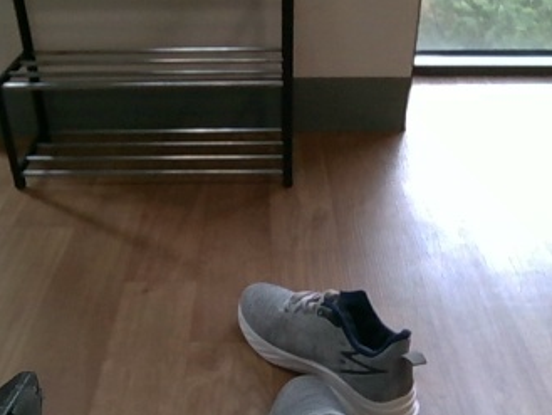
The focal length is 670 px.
<question>closer to camera: pixel (497,76) or the wooden floor located at (534,257)?</question>
<answer>the wooden floor located at (534,257)</answer>
<question>closer to camera: pixel (5,131) or pixel (220,333)?</question>
<answer>pixel (220,333)</answer>
<question>closer to camera: pixel (400,313) or pixel (93,214)?</question>
<answer>pixel (400,313)</answer>
<question>Where along the depth axis is pixel (88,382), counting from the camera?</question>
<answer>around 787 mm</answer>
<question>How far away from the viewer does pixel (190,358) sit?</question>
<answer>around 826 mm</answer>
<question>Measure pixel (220,333) to the wooden floor located at (534,257), straight line.</question>
<answer>around 504 mm</answer>
